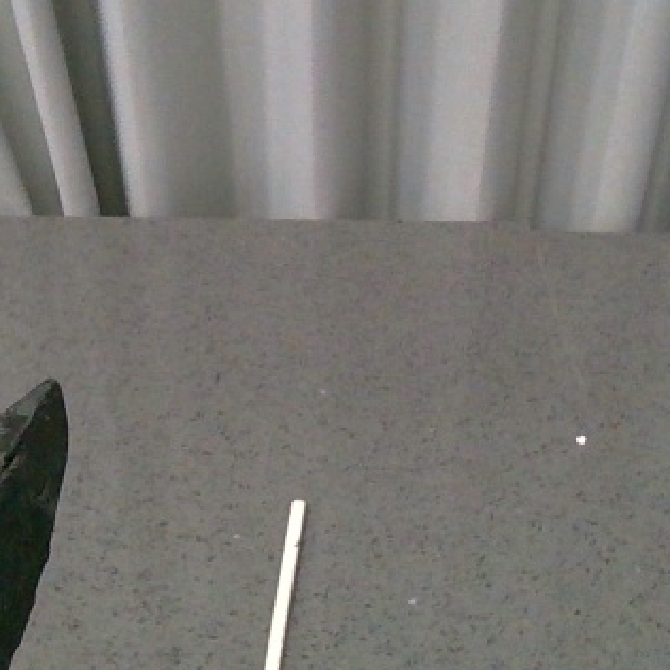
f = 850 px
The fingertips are 28.6 centimeters off the work surface.
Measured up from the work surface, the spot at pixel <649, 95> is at 10.6 centimeters.
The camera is 35.7 centimeters above the work surface.
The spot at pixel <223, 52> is 12.4 centimeters above the work surface.
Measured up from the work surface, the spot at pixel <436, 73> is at 11.6 centimeters.
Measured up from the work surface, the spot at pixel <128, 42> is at 14.8 centimeters.
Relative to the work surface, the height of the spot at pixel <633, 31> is 15.5 centimeters.
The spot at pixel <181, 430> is 0.0 centimeters above the work surface.
